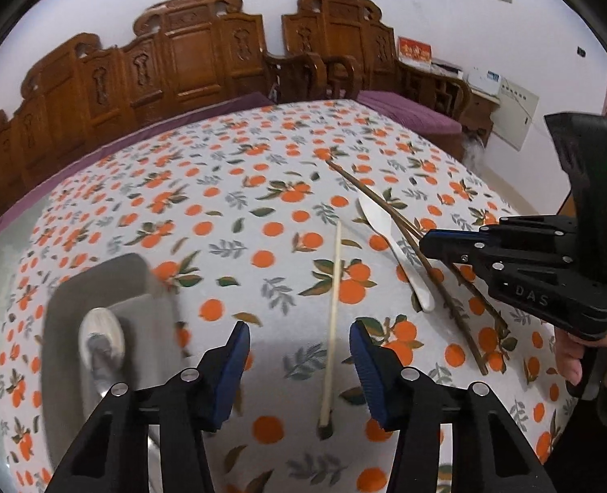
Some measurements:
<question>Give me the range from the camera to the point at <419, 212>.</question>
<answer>Maybe 0.283 metres.</answer>
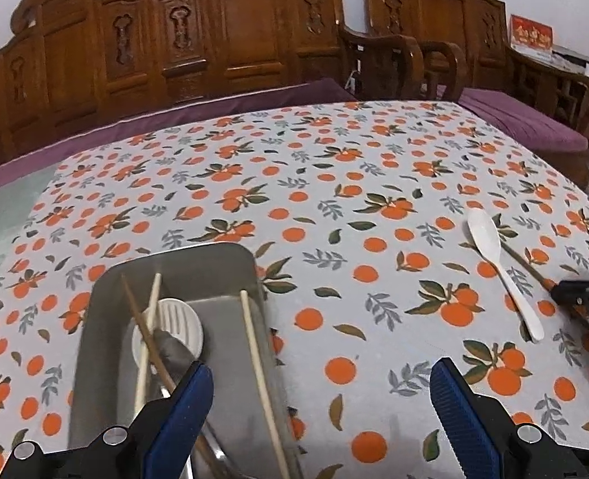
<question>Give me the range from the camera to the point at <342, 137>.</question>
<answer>Maybe 0.518 metres.</answer>
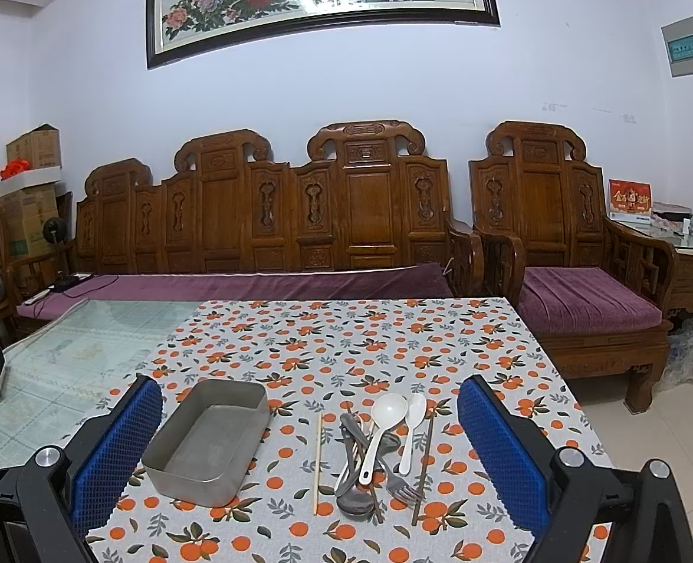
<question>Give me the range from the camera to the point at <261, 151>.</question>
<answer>Maybe 1.596 metres.</answer>
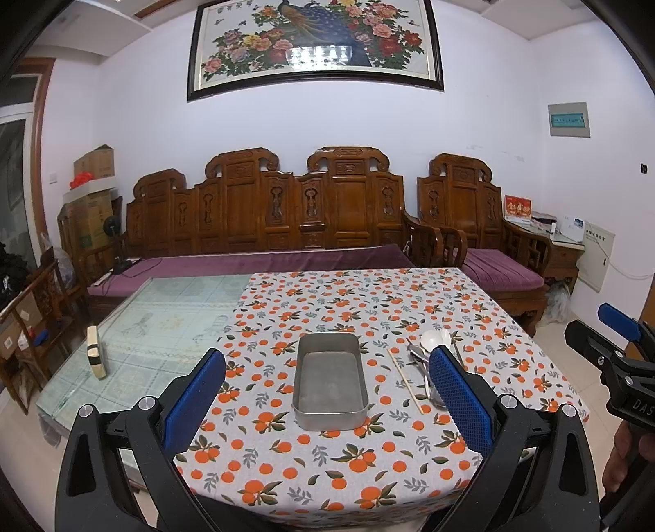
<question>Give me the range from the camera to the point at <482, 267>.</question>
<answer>Maybe 1.179 metres.</answer>
